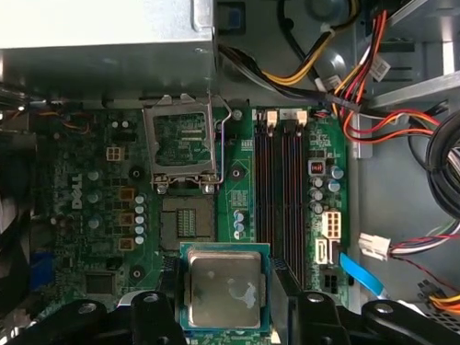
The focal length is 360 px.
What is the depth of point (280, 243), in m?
0.265
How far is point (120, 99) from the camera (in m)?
0.278
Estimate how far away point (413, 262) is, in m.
0.265
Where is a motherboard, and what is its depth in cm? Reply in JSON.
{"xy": [168, 177], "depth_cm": 26.9}
